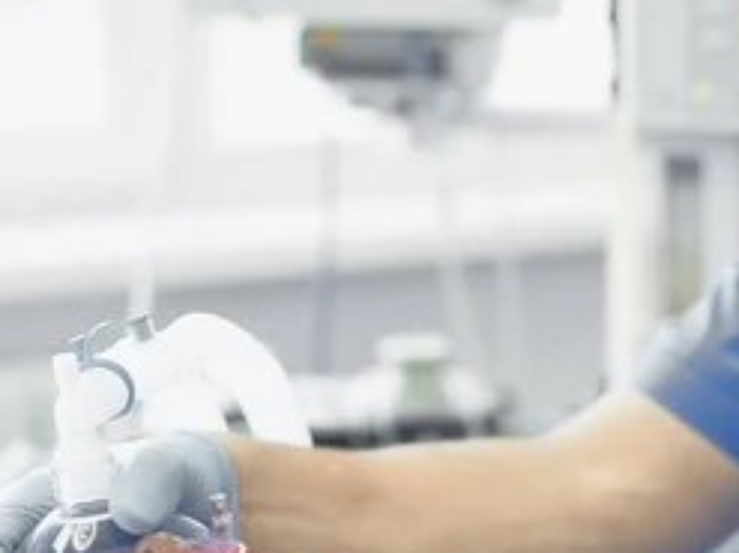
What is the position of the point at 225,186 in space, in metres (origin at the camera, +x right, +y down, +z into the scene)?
(-0.21, -0.13, 3.61)

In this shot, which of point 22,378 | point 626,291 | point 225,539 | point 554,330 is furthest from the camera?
point 554,330

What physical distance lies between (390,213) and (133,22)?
0.46 metres

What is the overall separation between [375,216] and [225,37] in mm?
386

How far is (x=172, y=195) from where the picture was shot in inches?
140

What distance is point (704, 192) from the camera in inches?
92.3

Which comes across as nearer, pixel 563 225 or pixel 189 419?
pixel 189 419

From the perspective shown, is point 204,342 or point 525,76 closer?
point 204,342

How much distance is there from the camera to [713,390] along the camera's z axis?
1.91 m

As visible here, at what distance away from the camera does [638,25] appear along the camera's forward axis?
234cm

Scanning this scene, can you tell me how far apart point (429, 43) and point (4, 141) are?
83cm

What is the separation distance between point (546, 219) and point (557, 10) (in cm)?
86

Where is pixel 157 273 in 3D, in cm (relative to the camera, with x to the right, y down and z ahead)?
(-28, 0, 323)

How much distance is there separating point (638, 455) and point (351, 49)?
3.36 feet

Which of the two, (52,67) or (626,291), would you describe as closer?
(626,291)

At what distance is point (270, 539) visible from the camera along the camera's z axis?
1756 millimetres

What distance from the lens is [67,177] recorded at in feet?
11.3

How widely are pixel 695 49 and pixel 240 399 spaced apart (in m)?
0.82

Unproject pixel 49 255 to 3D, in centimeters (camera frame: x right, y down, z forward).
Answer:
(-42, -3, 321)

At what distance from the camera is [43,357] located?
10.6 feet

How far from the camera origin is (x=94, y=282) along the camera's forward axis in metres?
3.21

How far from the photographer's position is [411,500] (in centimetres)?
185

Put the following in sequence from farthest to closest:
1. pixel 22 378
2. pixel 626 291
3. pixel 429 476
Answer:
pixel 22 378
pixel 626 291
pixel 429 476
